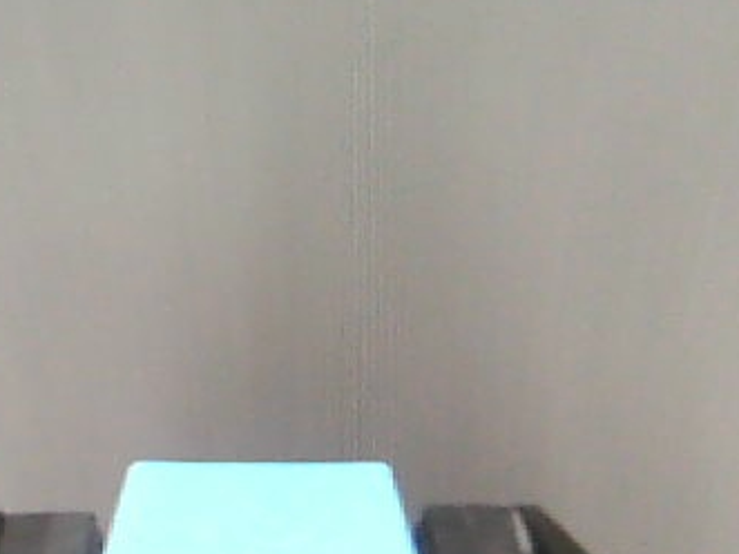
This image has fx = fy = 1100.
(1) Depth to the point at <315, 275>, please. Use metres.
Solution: I'd say 0.347 metres.
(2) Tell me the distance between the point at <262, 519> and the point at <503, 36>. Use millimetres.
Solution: About 287 millimetres.
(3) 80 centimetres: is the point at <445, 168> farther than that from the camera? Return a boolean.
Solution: false
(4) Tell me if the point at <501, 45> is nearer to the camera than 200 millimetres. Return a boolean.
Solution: false
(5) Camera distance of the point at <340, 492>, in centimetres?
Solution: Maybe 10.5 centimetres.
